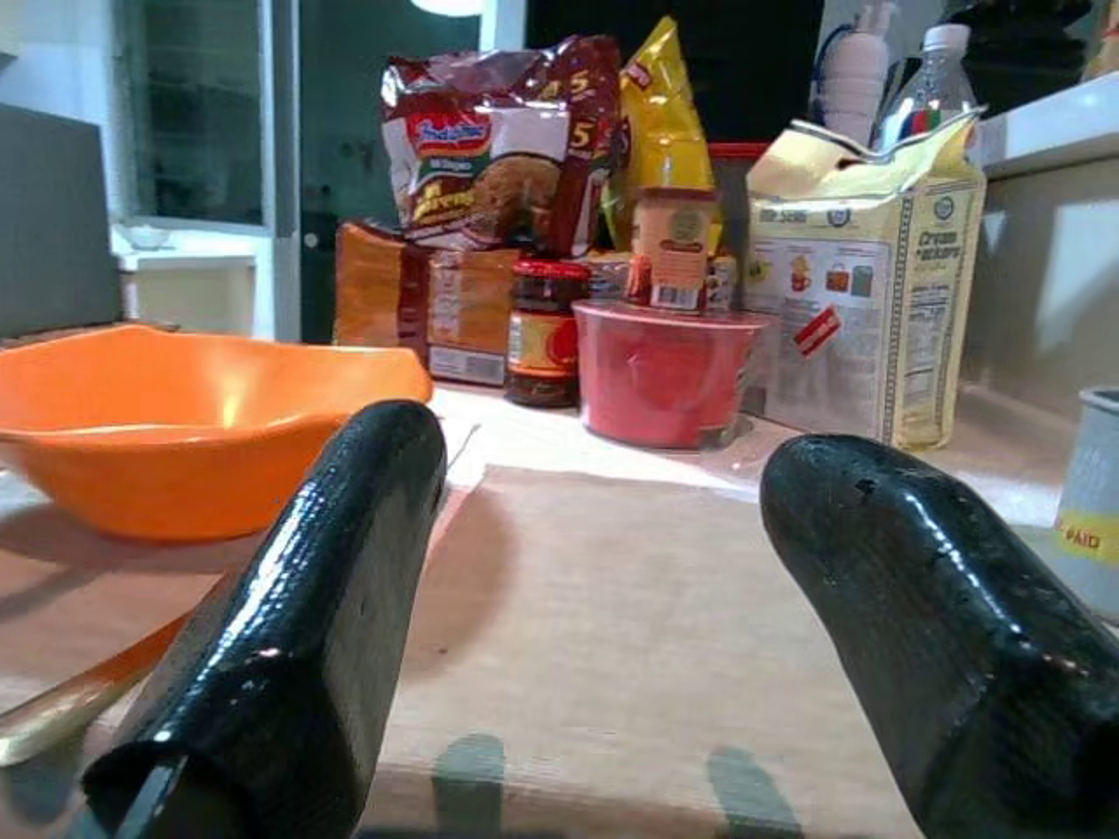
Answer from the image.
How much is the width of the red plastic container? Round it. Just about 10 centimeters.
